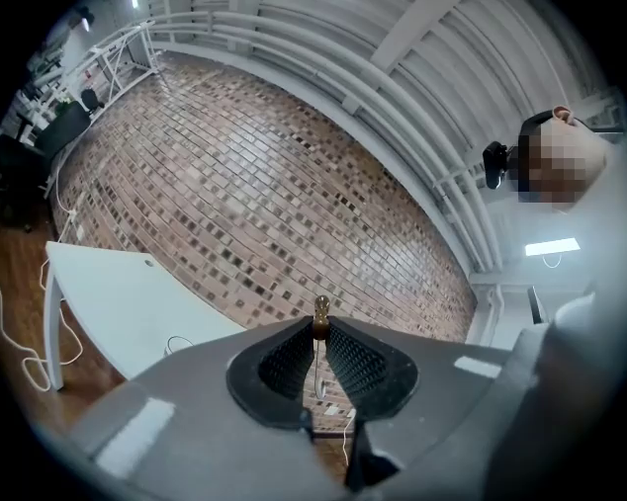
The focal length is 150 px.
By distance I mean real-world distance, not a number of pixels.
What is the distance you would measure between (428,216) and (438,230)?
242mm

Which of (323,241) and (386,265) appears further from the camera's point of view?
(386,265)

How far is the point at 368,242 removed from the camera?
104.2 cm

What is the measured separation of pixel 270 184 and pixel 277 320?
0.815 meters

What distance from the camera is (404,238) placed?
1.178m

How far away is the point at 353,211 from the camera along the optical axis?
3.348 ft

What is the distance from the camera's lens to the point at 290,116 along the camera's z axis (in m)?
0.924

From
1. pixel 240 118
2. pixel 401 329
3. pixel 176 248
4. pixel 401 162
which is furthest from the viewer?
pixel 401 162

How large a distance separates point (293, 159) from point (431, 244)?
1541 millimetres

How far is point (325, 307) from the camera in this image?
0.113m

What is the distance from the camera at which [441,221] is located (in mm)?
1431

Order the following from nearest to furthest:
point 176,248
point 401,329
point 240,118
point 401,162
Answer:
point 176,248, point 240,118, point 401,329, point 401,162

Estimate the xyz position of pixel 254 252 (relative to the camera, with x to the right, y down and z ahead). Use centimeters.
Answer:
(-32.7, 1.1, 79.7)

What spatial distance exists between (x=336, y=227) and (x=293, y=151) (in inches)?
24.02

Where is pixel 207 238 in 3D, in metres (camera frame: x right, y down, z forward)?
(-0.581, -0.063, 0.717)

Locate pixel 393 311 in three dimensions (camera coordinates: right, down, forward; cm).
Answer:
(64.6, 50.3, 108.1)

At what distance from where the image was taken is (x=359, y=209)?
104.1 centimetres

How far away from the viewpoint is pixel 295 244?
872 millimetres

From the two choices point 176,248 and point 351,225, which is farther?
point 351,225

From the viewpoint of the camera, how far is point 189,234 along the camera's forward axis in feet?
2.247

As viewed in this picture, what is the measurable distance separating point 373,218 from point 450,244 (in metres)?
1.325

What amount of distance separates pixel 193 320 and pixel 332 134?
150.6 centimetres

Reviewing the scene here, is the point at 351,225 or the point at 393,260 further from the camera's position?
the point at 393,260
